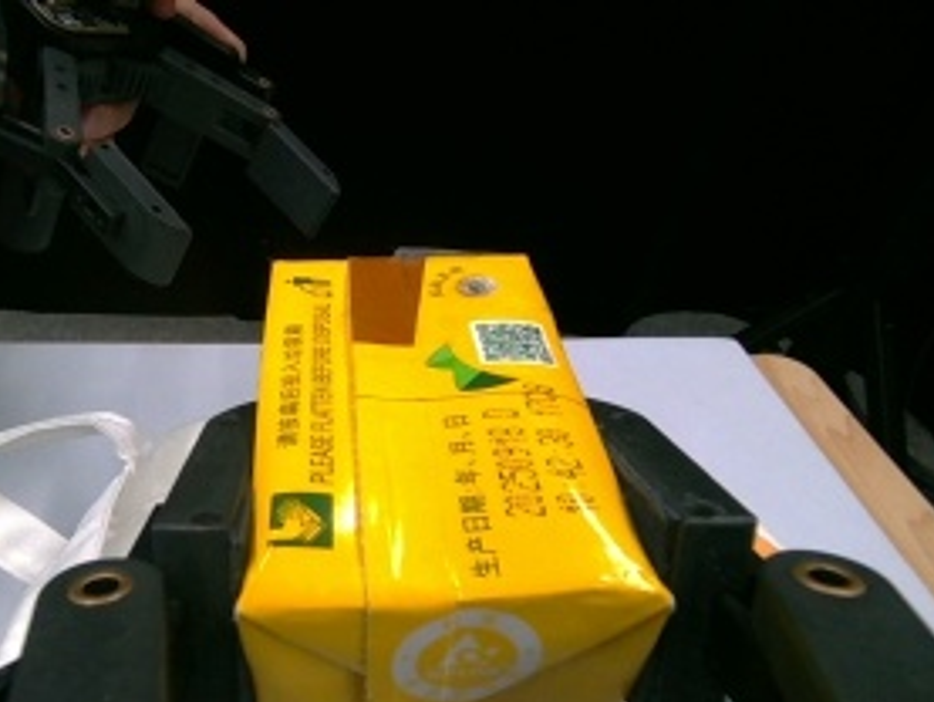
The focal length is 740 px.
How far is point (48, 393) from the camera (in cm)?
41.4
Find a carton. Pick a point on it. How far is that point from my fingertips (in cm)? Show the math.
Where the fingertips would meet: pixel (417, 447), depth ≈ 11.2 cm
Carton: pixel (440, 491), depth ≈ 7.4 cm
Ahead = object depth - fingertip depth = 7.4 - 11.2 = -3.8 cm
Right of the fingertips ≈ -0.1 cm
Down from the fingertips ≈ 0.2 cm
Total distance = sqrt(ahead^2 + right^2 + down^2) = sqrt((-3.8)^2 + (-0.1)^2 + 0.2^2) = 3.8 cm
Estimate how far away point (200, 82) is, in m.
0.27
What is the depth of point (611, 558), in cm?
6.9
